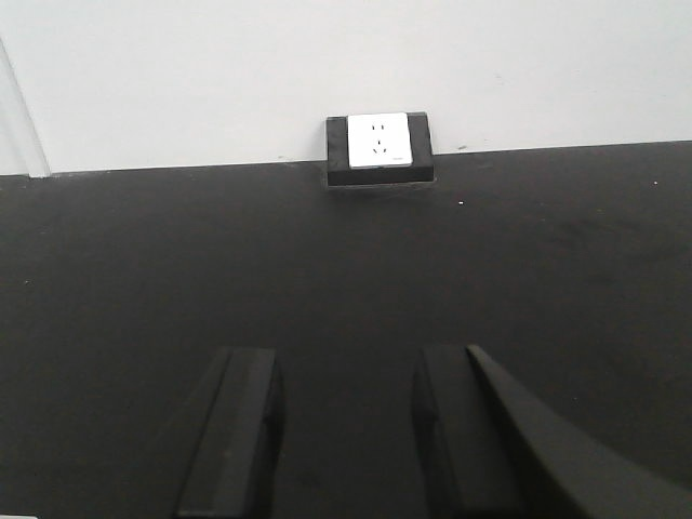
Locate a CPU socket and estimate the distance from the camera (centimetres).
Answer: The camera can't see the CPU socket from here.
